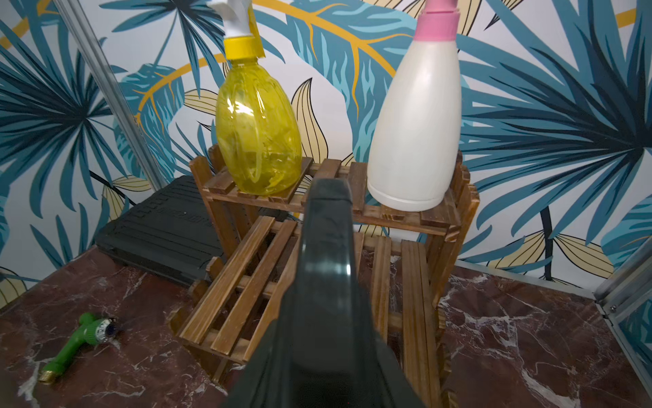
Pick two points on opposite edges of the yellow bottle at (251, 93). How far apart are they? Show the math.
Physical span ≈ 6.5 cm
Edge pixels: (216, 106), (279, 84)
Span in pixels = sqrt((279 - 216)^2 + (106 - 84)^2) = 67 px
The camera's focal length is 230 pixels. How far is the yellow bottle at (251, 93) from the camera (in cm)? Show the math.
Distance = focal length * physical span / span in pixels = 230 * 6.5 / 67 = 22.3 cm
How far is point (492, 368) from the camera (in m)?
0.361
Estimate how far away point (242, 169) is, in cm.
24.2
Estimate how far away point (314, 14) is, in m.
0.395
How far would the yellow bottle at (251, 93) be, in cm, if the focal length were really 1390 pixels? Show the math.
Distance = focal length * physical span / span in pixels = 1390 * 6.5 / 67 = 134.9 cm
